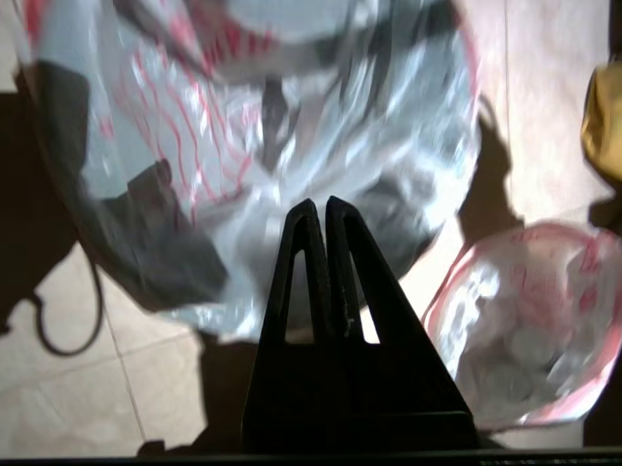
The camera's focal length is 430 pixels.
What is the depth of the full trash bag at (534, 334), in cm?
56.0
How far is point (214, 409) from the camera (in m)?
0.551
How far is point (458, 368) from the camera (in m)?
0.600
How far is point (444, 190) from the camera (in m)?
0.283
